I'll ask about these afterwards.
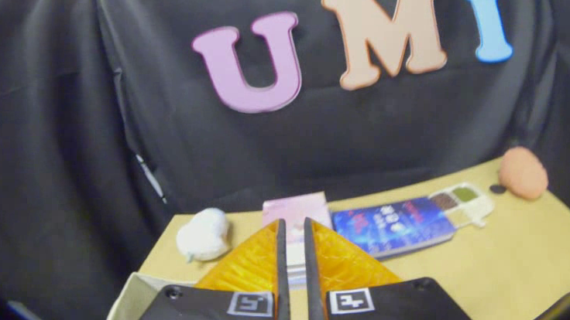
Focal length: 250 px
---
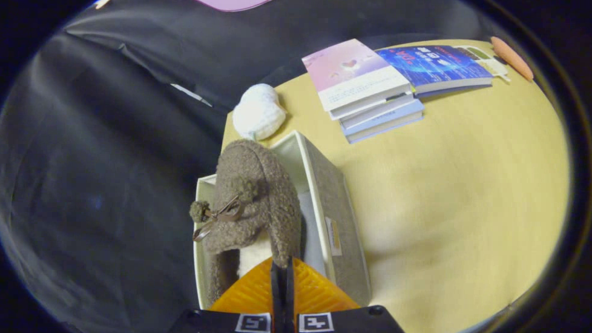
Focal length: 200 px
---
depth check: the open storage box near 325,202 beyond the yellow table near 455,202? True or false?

False

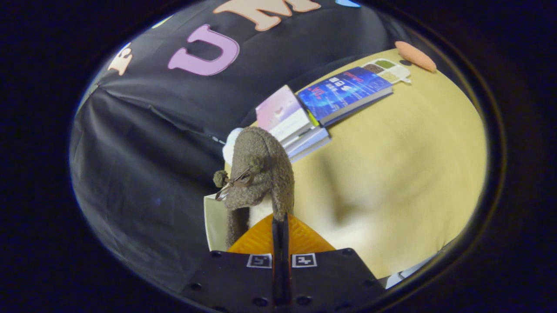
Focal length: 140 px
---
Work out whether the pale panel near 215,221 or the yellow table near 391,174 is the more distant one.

pale panel

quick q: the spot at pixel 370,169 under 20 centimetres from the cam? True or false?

False

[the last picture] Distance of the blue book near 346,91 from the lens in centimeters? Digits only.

33

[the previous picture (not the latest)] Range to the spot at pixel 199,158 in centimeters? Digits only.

67

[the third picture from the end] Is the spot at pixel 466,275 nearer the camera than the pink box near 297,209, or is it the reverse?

spot at pixel 466,275

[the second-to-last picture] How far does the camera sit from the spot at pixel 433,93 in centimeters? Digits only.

29

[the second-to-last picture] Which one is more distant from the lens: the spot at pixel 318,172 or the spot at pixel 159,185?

spot at pixel 159,185

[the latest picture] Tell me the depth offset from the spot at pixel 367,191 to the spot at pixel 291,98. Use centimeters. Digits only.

13

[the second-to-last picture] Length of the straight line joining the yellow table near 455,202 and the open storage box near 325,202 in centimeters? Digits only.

23

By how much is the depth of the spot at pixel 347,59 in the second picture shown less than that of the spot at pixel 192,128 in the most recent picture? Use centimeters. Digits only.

38

